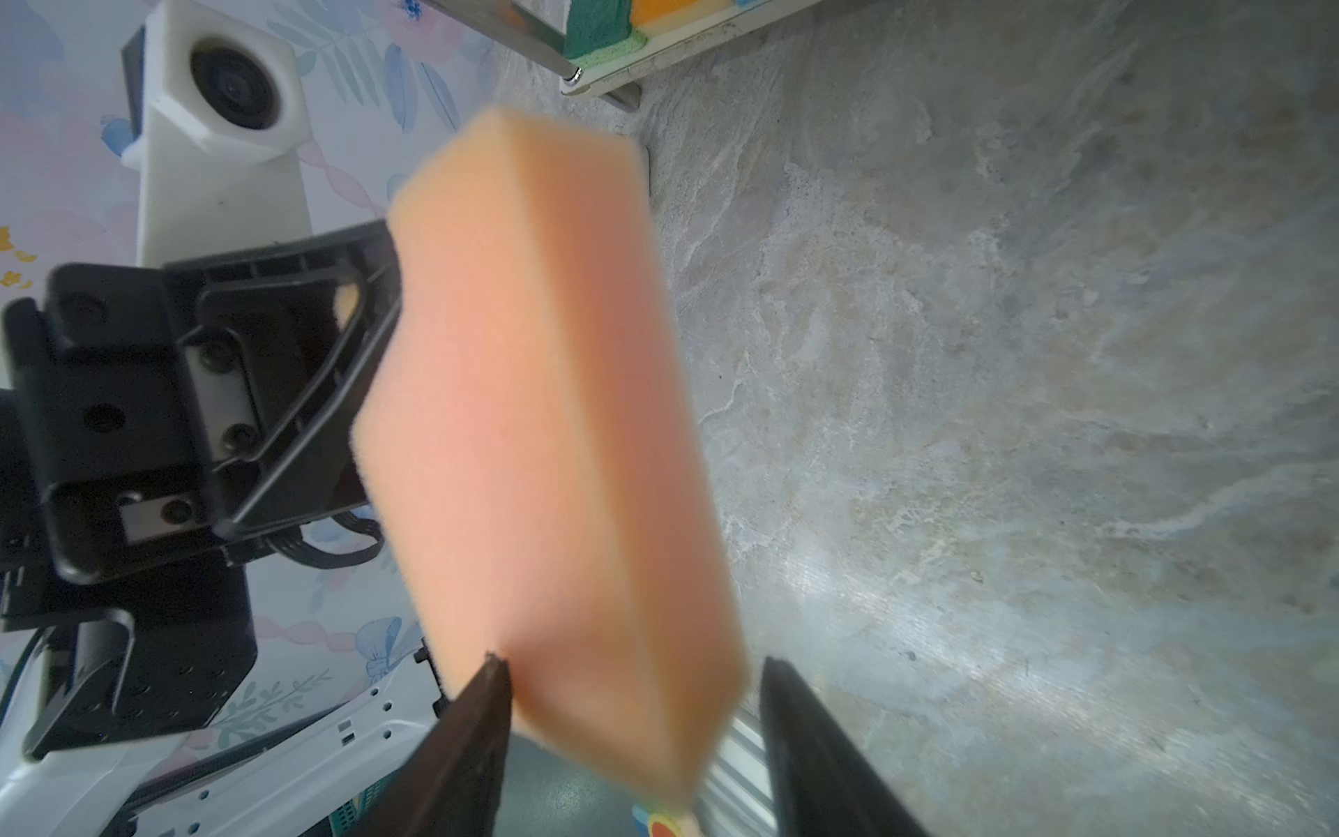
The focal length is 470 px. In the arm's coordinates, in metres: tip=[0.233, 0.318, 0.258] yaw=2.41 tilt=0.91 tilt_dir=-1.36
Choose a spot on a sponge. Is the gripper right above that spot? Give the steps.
Sponge: at (602, 36)
Spot straight below the gripper: (629, 686)
Offset right in the image ≈ -0.174 m
Offset up in the image ≈ 0.302 m
Image right, in the arm's axes = (cos(yaw), sin(yaw)) = (cos(2.41), sin(2.41)) = (-0.744, 0.668)
Image up, in the arm's axes = (-sin(yaw), cos(yaw)) = (-0.668, -0.744)
Move = offset right × image right + offset up × image up = -0.174 × (-0.744, 0.668) + 0.302 × (-0.668, -0.744) = (-0.072, -0.341) m
Goal = tip + move = (0.233, 0.318) + (-0.072, -0.341) = (0.161, -0.023) m
Length of the move = √((-0.072)² + (-0.341)²) = 0.349 m
Lined up (within 0.02 m)? 0.349 ≥ 0.02, so no
